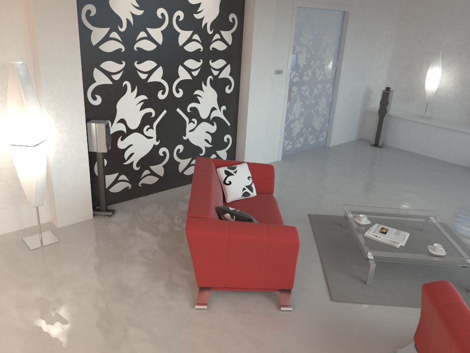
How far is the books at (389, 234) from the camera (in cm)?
409.6
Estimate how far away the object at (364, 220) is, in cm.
435.9
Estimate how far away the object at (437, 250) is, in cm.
385.9
